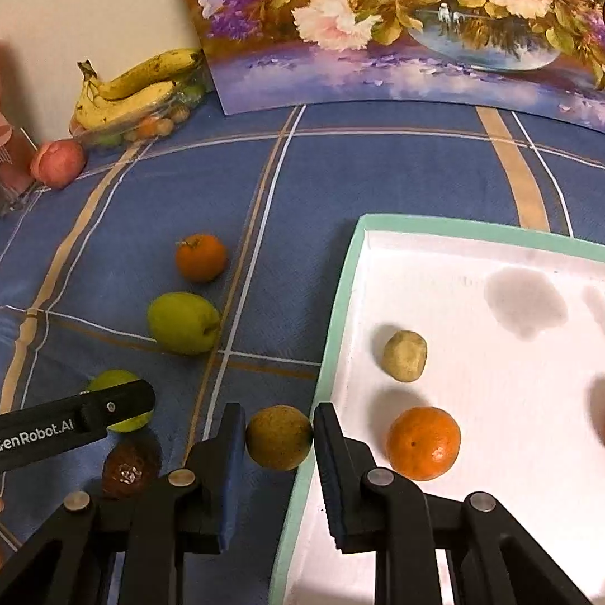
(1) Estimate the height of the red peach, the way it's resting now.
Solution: I'd say 2.2in.
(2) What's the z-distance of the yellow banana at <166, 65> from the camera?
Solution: I'd say 12.4in.
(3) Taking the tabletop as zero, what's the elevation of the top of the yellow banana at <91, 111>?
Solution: It reaches 4.1in.
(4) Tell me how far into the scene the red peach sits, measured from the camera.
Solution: Around 15.1in.
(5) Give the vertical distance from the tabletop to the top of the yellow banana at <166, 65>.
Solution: It reaches 3.7in.
